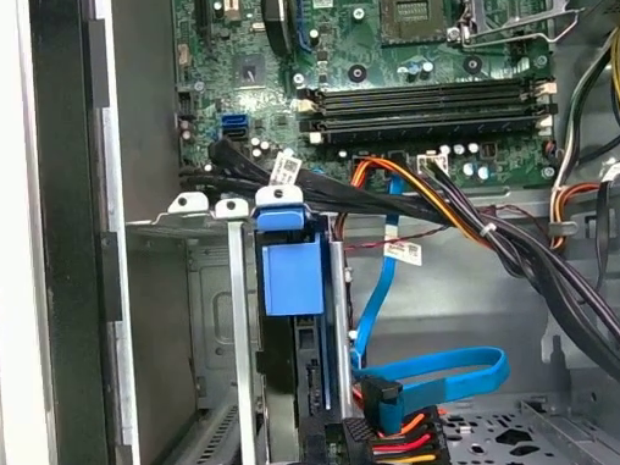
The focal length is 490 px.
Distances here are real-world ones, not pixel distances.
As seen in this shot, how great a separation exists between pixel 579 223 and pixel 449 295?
9.4cm

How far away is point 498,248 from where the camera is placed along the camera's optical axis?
0.258m

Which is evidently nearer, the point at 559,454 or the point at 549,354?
the point at 559,454

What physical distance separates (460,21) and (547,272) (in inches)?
7.09

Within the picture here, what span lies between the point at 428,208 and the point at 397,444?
0.453ft

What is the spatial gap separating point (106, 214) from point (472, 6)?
0.269 m

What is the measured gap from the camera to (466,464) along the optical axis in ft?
0.814

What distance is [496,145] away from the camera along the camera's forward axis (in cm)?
31.4

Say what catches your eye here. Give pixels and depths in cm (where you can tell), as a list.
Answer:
- orange-red power plug (404, 435): 18.0 cm
- blue data cable (441, 376)
- disk (304, 371): 18.3 cm

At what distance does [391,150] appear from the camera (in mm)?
317

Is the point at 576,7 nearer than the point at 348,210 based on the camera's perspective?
No

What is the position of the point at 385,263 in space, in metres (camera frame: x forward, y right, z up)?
(0.270, 0.042, -0.017)

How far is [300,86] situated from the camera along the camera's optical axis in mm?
327

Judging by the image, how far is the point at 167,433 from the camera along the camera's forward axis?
249mm

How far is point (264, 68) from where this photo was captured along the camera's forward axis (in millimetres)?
328

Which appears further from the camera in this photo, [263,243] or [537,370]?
[537,370]

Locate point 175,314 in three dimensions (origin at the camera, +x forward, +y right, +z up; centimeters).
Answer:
(29.7, -8.4, -5.1)

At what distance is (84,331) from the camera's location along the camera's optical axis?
0.543 ft
